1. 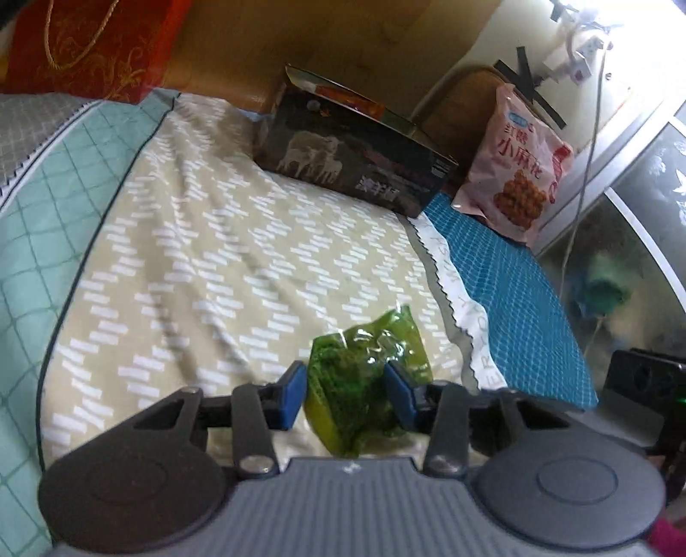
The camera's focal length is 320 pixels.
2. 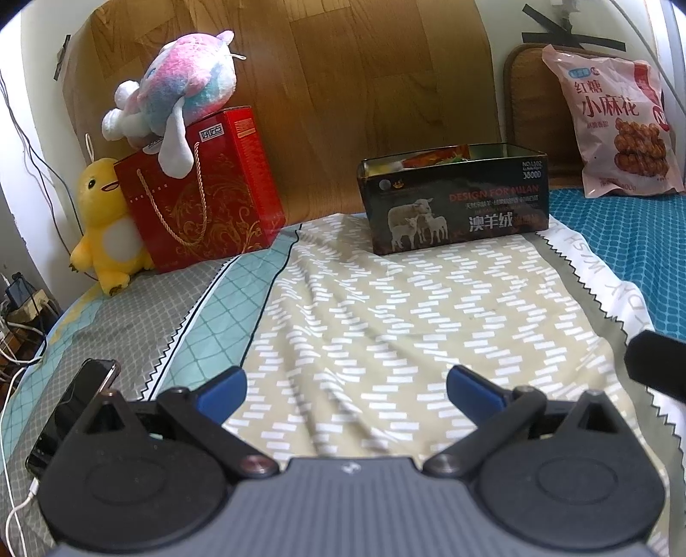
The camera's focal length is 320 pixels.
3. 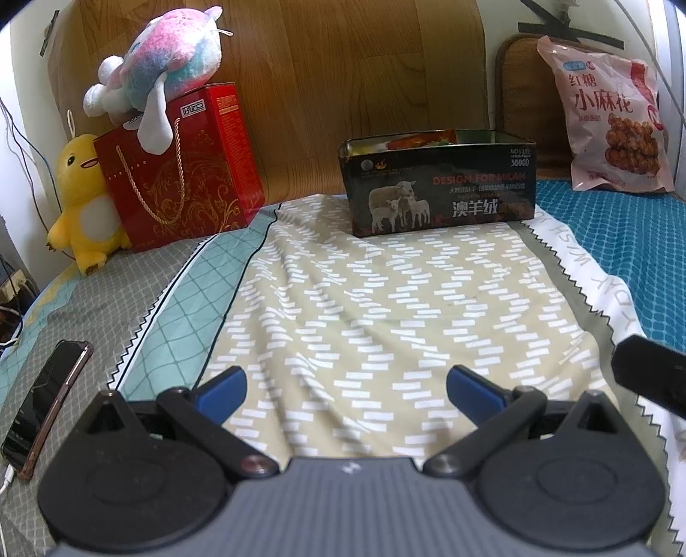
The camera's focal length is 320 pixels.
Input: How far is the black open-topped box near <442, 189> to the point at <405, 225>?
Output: 2.1 inches
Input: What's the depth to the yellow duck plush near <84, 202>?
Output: 13.7 inches
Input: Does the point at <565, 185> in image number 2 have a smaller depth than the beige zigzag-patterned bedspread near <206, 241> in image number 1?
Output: No
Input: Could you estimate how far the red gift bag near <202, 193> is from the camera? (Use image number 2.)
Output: 14.6 inches
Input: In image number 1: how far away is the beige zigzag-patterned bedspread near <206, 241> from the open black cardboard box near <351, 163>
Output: 6.6 inches
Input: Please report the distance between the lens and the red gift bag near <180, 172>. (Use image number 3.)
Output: 13.5 inches
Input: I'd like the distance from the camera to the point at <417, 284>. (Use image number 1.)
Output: 11.1 inches
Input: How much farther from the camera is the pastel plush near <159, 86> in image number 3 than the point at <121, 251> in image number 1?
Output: 4.0 inches
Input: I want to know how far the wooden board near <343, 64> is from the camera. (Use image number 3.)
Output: 14.1 inches
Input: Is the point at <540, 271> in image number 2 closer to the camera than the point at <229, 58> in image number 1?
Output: Yes
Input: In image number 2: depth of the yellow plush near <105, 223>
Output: 15.2 inches
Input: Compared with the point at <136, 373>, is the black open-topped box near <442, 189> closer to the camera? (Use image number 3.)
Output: No
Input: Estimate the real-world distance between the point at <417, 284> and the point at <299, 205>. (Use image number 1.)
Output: 4.9 inches
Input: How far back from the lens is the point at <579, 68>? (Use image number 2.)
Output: 11.0 inches
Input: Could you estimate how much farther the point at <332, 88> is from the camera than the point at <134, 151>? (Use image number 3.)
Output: 2.3 inches
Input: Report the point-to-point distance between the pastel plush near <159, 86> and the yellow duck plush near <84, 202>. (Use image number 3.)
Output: 9.5 inches
